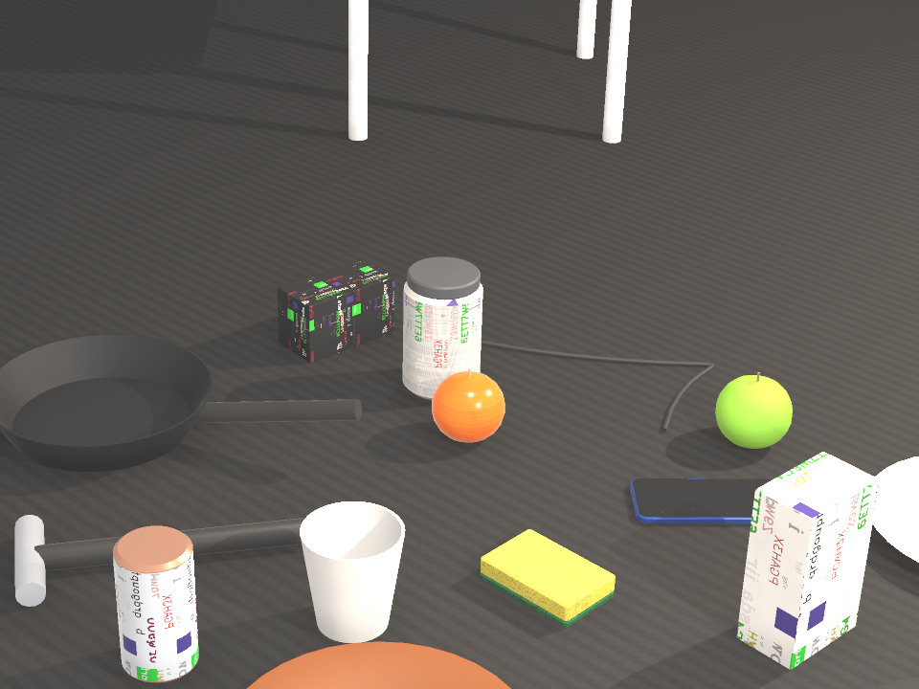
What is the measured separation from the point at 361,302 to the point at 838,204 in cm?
78.2

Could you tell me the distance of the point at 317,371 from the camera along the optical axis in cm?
197.3

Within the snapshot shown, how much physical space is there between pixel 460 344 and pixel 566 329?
0.753 ft

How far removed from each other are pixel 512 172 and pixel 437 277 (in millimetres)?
657

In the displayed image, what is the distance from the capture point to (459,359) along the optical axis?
74.64 inches

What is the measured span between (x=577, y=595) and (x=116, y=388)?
2.034 feet

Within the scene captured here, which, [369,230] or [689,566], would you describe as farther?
[369,230]

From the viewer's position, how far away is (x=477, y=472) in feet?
5.894

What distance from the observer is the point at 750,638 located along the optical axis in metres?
1.552

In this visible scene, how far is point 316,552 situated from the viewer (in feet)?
4.904

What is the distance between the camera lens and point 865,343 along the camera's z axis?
2.070 metres

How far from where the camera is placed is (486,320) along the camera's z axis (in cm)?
209.6

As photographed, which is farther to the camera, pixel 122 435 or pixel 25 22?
pixel 25 22

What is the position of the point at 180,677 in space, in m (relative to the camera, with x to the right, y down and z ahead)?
(-0.238, 0.284, 1.490)

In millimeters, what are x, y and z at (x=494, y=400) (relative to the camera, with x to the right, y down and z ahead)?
(36, 58, 1816)

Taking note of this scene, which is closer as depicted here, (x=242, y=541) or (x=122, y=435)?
(x=242, y=541)

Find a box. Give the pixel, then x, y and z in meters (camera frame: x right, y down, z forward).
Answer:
[806,558], at (0.292, 0.180, 1.470)

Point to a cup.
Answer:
(352, 584)

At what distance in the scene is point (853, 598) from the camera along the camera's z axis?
1560mm
